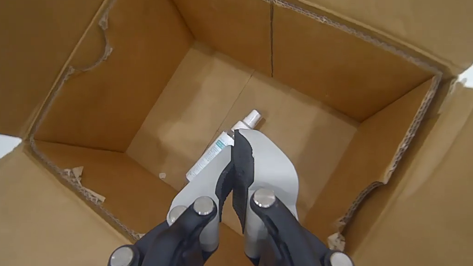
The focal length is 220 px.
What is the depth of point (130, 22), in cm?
24.2
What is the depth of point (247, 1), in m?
0.201
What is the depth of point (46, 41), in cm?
18.3
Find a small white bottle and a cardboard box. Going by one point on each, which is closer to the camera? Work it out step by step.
Small white bottle: pixel (225, 139), depth ≈ 29.9 cm
Cardboard box: pixel (94, 48), depth ≈ 22.3 cm
Comparison: 22.3 < 29.9
Answer: cardboard box
